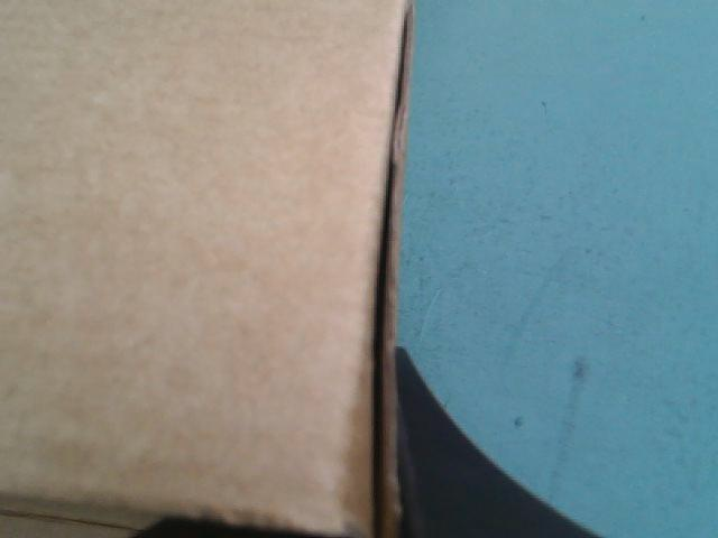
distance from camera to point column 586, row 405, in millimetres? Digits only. 246
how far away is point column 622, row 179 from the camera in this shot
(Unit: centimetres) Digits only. 28.7
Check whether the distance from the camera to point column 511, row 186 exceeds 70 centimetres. Nope
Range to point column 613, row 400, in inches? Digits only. 9.7
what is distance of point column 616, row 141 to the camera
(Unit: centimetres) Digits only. 29.5
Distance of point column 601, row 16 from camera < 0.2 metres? Nope
